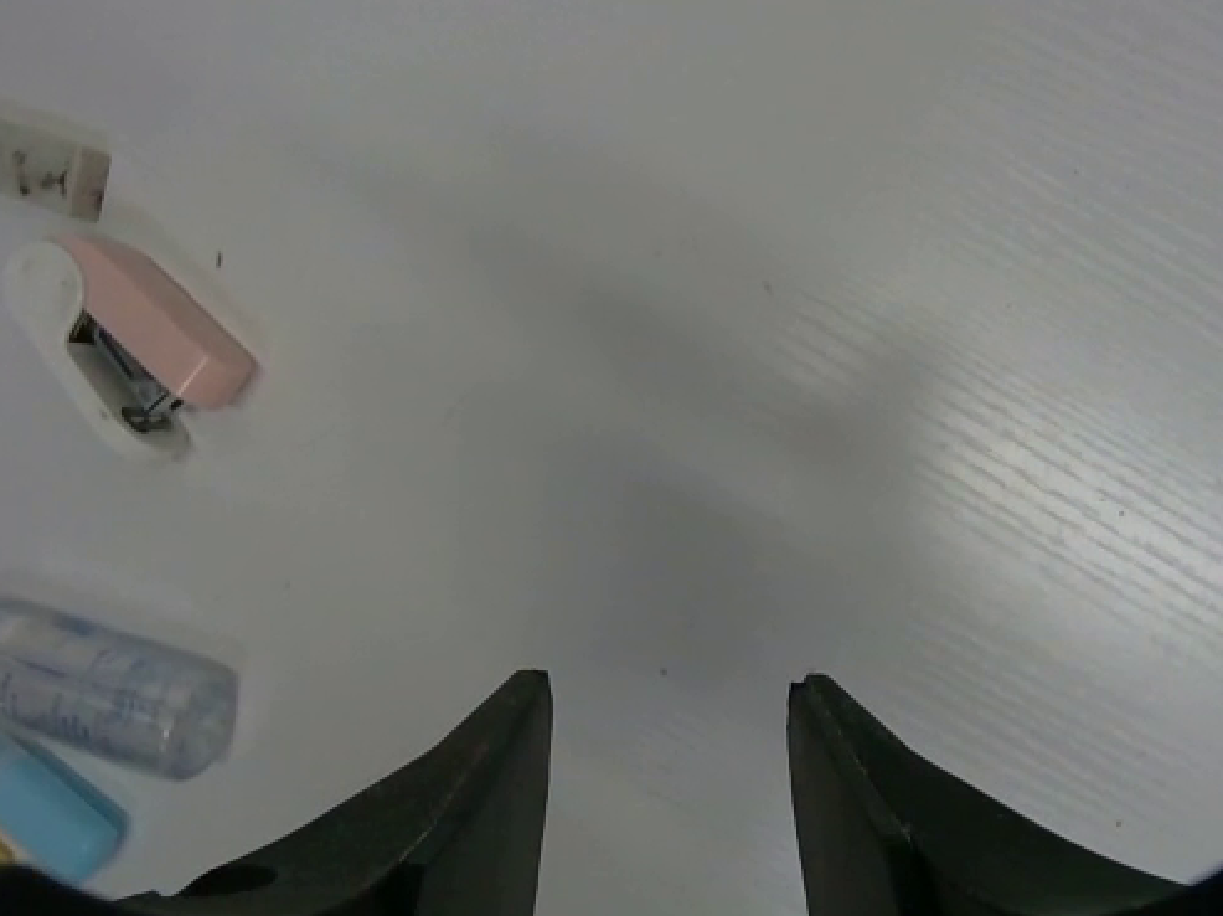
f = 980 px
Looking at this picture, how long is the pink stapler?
about 6.3 centimetres
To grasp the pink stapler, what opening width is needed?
about 4.1 centimetres
